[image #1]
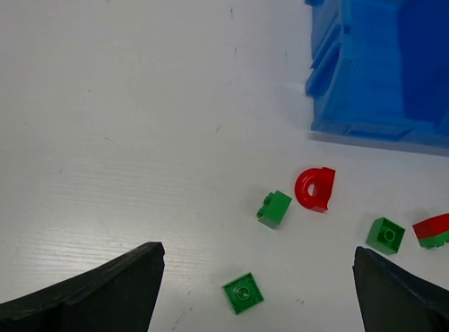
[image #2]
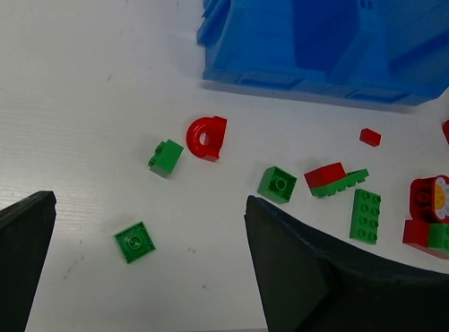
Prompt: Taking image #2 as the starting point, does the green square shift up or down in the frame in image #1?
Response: Down

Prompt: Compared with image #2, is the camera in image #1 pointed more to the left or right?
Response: Left

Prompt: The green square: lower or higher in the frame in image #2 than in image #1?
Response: Higher

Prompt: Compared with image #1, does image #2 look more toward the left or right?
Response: Right

